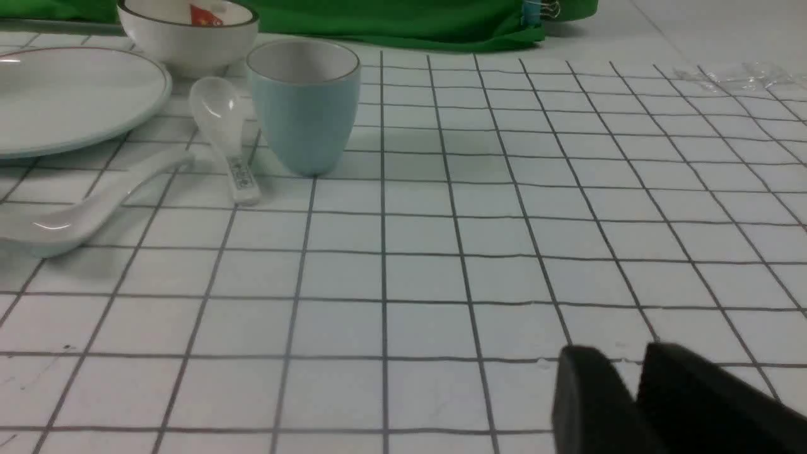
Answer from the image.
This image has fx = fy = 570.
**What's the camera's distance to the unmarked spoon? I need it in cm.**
36.2

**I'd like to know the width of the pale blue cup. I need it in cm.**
6.9

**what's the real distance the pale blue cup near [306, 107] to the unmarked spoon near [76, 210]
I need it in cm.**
15.8

